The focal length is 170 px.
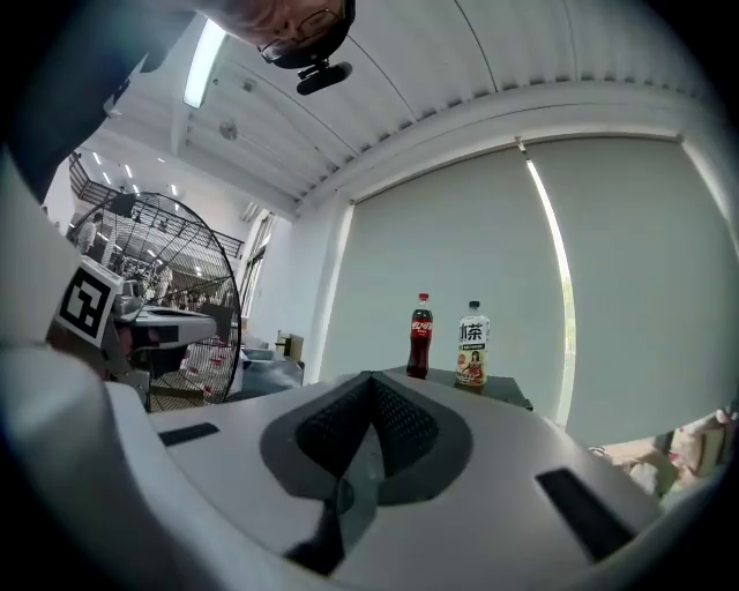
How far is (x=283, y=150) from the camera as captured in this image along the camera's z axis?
1610 millimetres

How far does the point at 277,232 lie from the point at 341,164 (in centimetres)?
204.3

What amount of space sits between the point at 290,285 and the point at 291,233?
1005 mm

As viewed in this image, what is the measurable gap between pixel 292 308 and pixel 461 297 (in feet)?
5.514

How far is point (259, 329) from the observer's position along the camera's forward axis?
2472 mm

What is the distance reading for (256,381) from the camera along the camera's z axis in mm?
1094

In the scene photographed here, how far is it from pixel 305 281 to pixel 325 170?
4.685 feet

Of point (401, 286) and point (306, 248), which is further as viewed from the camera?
point (306, 248)

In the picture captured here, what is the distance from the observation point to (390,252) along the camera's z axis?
1.461 meters

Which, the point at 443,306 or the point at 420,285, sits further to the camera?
the point at 420,285

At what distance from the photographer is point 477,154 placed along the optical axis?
1.098m

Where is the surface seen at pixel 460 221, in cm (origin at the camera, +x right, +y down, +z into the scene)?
(61.0, -48.2, 112.4)

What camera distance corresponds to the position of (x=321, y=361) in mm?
1584

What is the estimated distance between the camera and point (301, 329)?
1624mm

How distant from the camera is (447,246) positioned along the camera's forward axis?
1.147m

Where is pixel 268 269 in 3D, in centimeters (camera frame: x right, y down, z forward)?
(-191.1, -35.2, 287.9)

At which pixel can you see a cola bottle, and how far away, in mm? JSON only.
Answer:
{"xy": [419, 336], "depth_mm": 496}

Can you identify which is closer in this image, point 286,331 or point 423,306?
point 423,306
